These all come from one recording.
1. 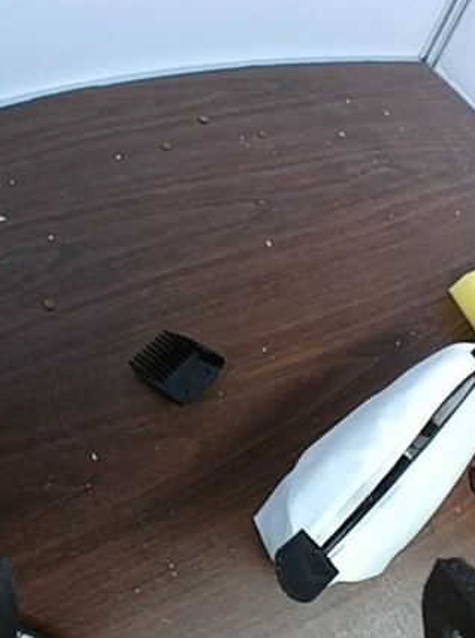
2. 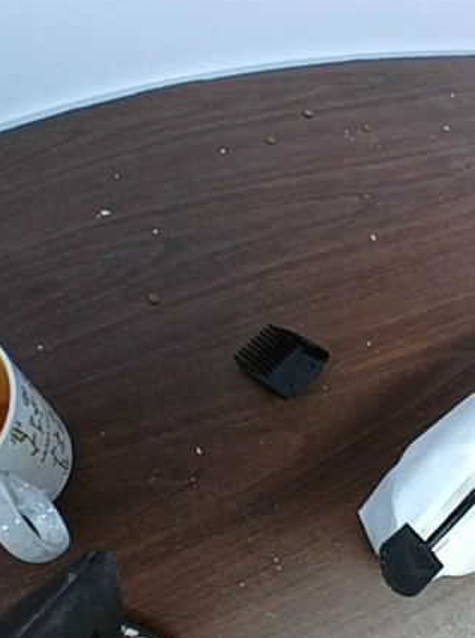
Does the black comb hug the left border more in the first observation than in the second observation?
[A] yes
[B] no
[A]
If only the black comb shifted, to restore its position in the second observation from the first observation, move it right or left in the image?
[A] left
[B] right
[B]
